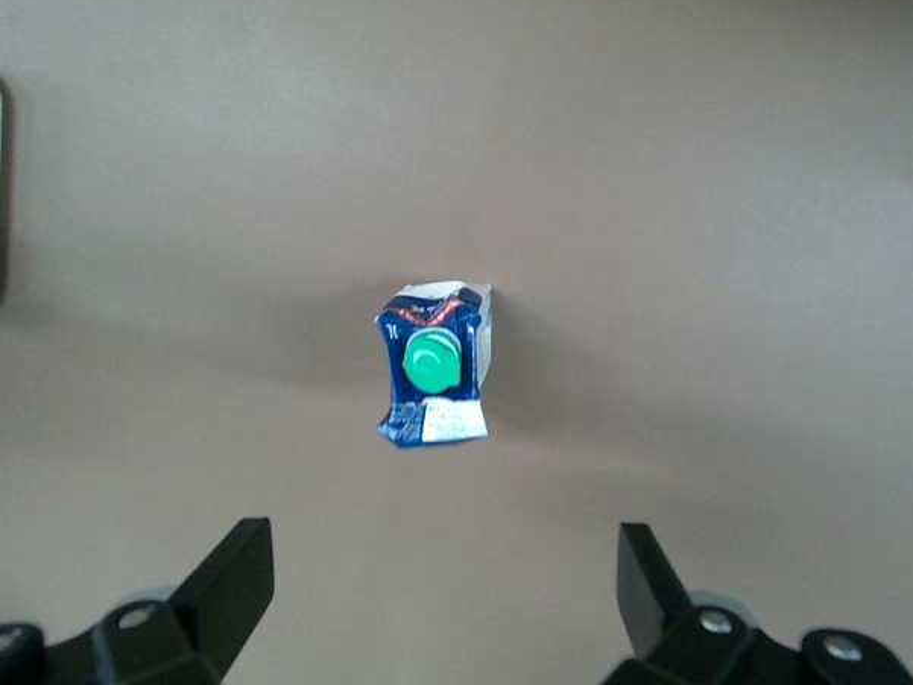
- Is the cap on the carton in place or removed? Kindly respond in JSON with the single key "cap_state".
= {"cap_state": "in place"}
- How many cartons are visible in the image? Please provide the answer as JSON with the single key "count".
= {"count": 1}
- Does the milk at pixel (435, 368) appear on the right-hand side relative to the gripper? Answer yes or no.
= No
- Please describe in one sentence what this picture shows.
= The picture shows a small blue and white carton with a green cap on a plain greyish-beige surface, with two black gripper fingers at the lower edge.
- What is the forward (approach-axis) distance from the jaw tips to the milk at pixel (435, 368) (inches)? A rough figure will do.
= 6
